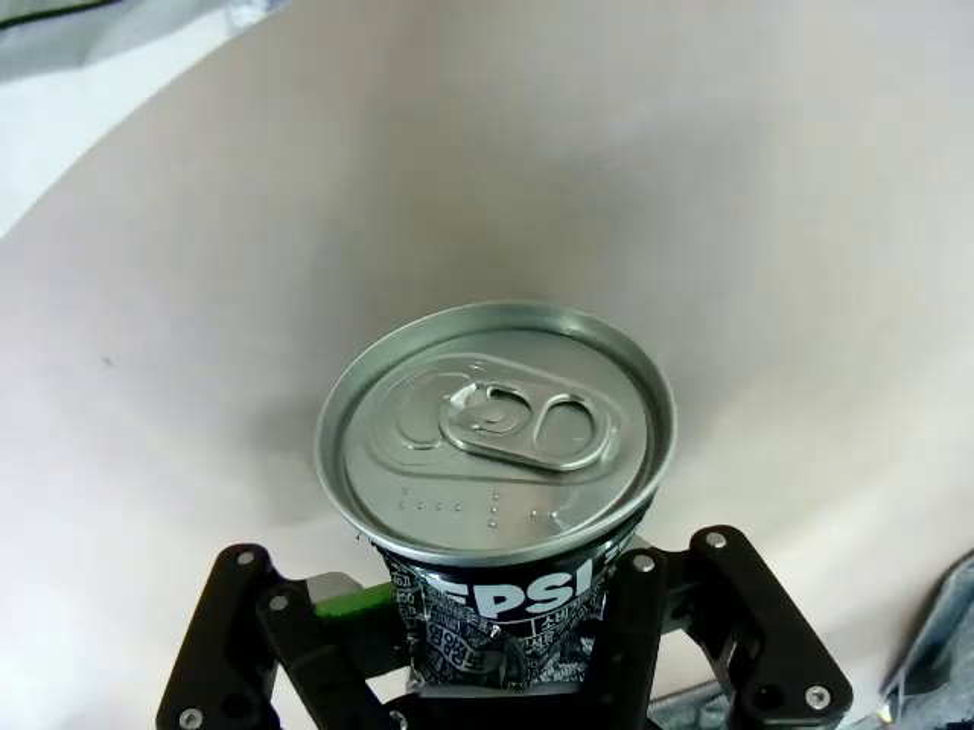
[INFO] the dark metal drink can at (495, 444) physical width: 59 mm
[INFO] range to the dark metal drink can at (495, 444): 93 mm
